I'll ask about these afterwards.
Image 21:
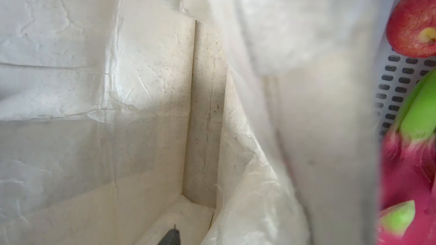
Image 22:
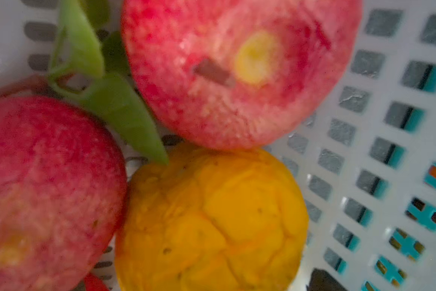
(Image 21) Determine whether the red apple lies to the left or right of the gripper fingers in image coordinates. Right
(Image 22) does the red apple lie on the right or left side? Left
